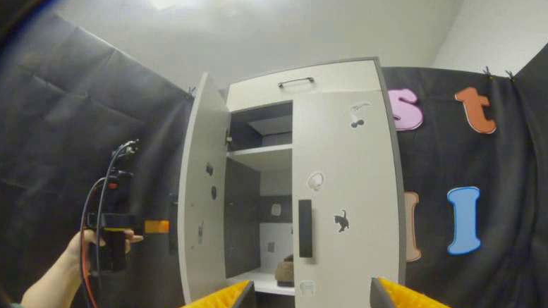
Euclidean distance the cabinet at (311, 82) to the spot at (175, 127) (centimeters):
69.9
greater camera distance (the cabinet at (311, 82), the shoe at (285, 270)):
cabinet
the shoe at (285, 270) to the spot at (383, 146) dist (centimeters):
48.1
